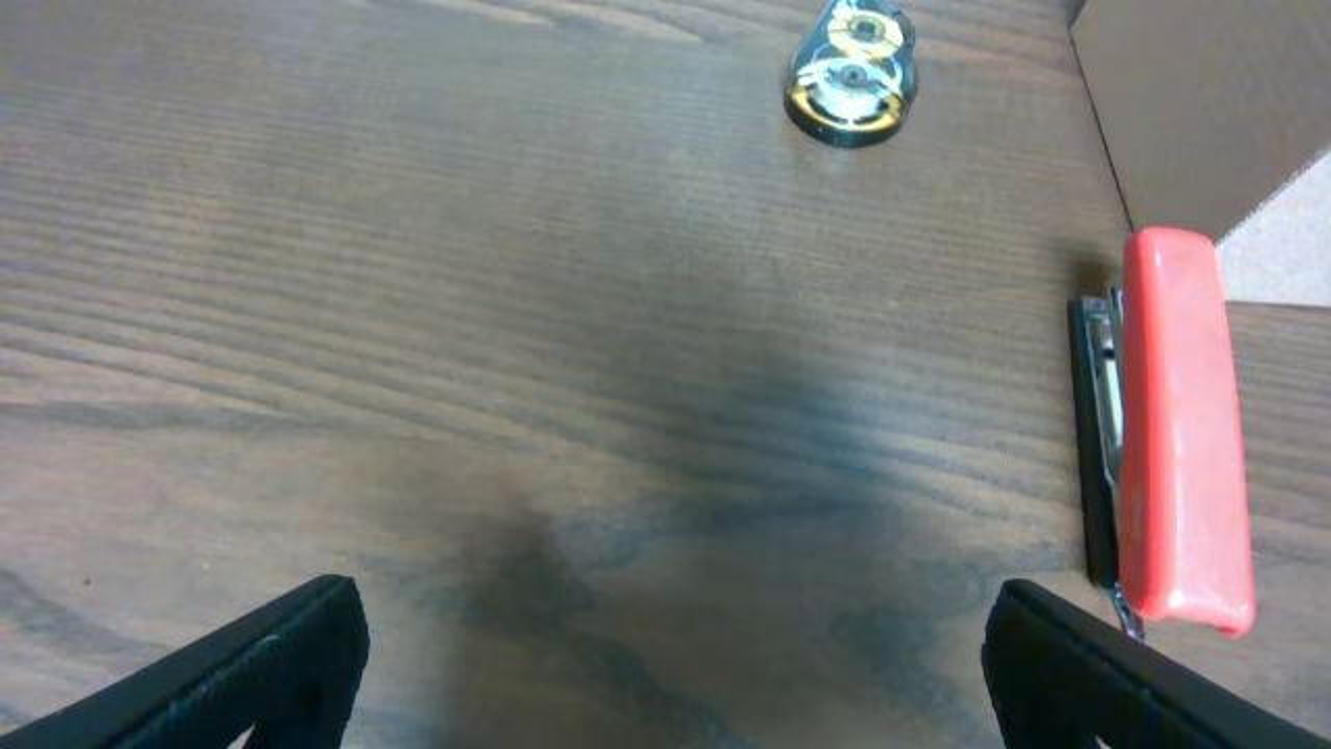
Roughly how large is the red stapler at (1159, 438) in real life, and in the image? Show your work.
True size ~ 9.7 cm
Edge pixels: (1143, 232), (1174, 616)
Apparent size = sqrt((1174 - 1143)**2 + (616 - 232)**2) = 385 px
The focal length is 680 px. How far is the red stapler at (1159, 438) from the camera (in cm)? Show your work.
Depth = focal length * true size / apparent size = 680 * 9.7 / 385 = 17.1 cm
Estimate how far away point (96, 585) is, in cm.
17.0
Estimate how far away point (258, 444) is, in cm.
18.8
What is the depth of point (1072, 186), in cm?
23.7
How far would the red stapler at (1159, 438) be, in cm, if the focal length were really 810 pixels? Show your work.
Depth = focal length * true size / apparent size = 810 * 9.7 / 385 = 20.4 cm
